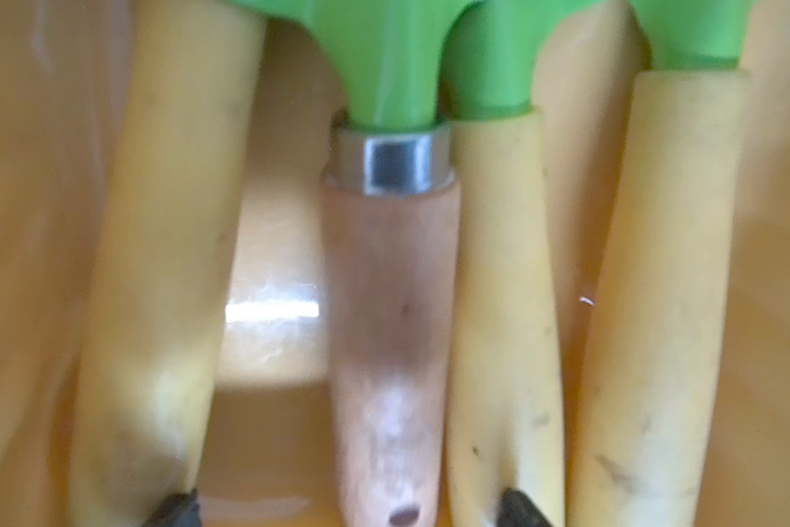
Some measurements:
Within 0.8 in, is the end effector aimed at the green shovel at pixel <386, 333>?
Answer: No
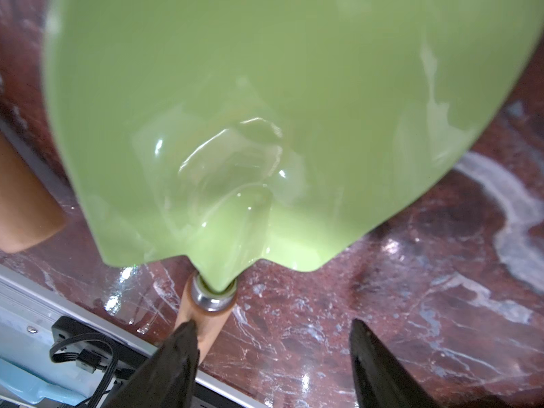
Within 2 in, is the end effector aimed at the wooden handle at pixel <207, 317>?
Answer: Yes
